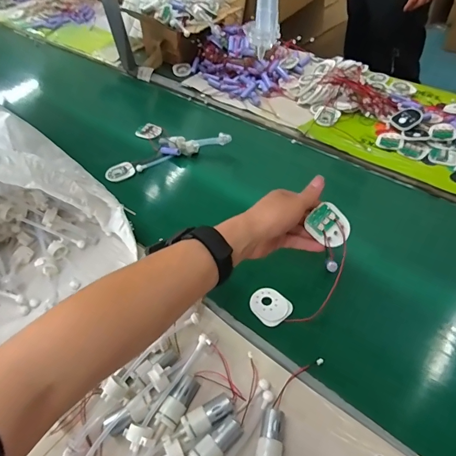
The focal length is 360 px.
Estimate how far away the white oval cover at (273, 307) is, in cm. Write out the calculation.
Edge pixels: (255, 291), (284, 320)
True span ≈ 5.8 cm
Apparent span = √((284 − 255)² + (320 − 291)²) = 41 px
Depth = focal length × true span / apparent span = 360 × 5.8 / 41 = 50.9 cm
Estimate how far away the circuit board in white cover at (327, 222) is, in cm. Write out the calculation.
Edge pixels: (310, 212), (343, 244)
True span ≈ 6.1 cm
Apparent span = √((343 − 310)² + (244 − 212)²) = 46 px
Depth = focal length × true span / apparent span = 360 × 6.1 / 46 = 47.7 cm
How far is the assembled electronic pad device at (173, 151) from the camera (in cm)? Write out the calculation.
Edge pixels: (104, 175), (225, 133)
True span ≈ 27.8 cm
Apparent span = √((225 − 104)² + (175 − 133)²) = 128 px
Depth = focal length × true span / apparent span = 360 × 27.8 / 128 = 78.2 cm
